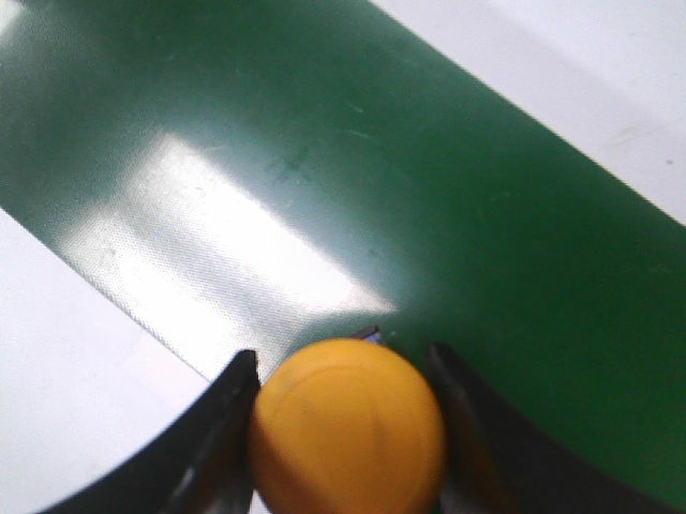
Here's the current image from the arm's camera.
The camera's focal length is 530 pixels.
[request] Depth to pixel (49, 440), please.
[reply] 25.4 cm, roughly.
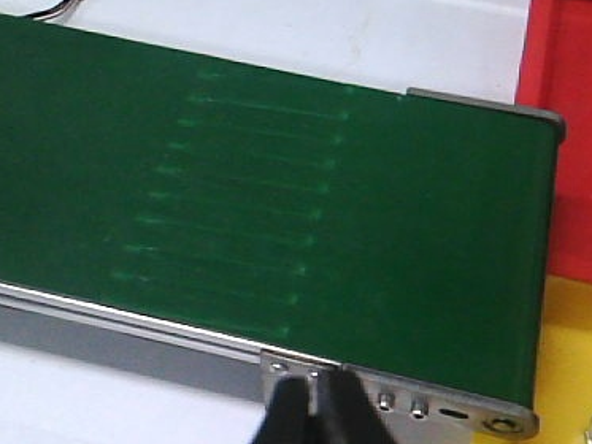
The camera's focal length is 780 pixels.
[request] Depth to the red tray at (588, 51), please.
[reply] 49.5 cm, roughly.
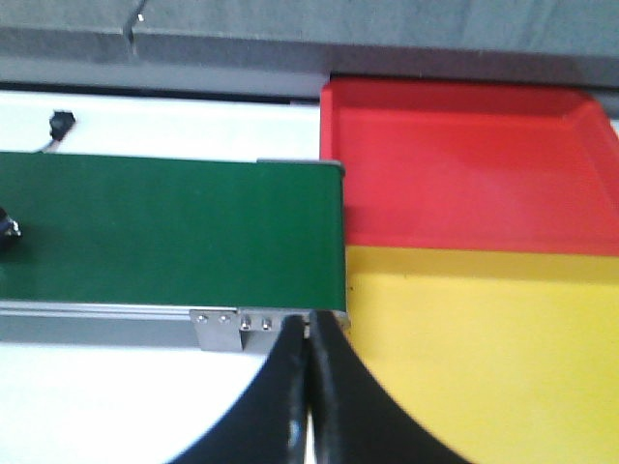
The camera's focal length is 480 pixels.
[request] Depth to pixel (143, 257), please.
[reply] 35.8 cm, roughly.
